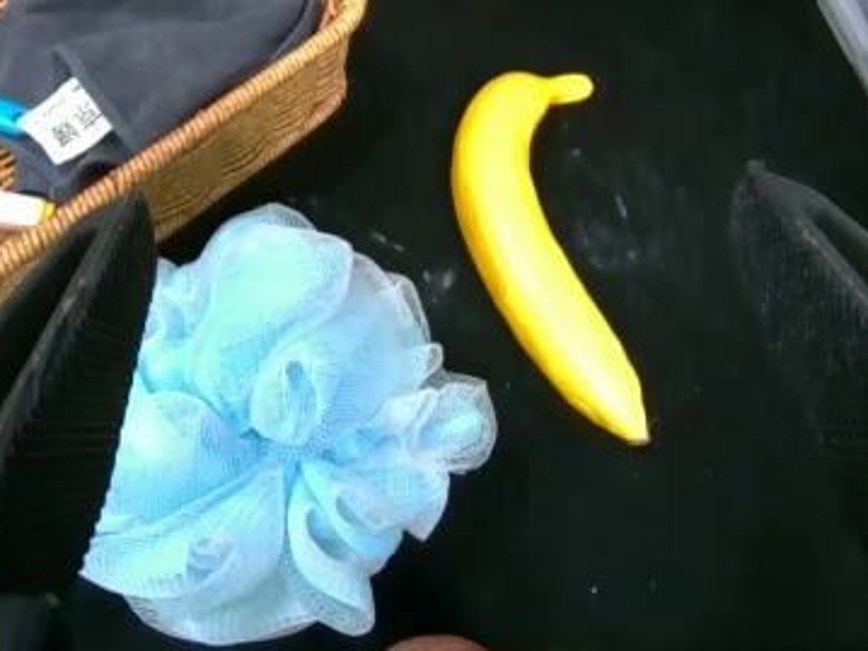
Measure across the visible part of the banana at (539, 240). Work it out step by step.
Real size ≈ 15.5 cm
Edges: (511, 73), (565, 395)
Size in pixels = √((565 − 511)² + (395 − 73)²) = 326 px
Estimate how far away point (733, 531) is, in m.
0.329
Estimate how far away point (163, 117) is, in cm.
31.3
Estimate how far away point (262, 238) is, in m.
0.236
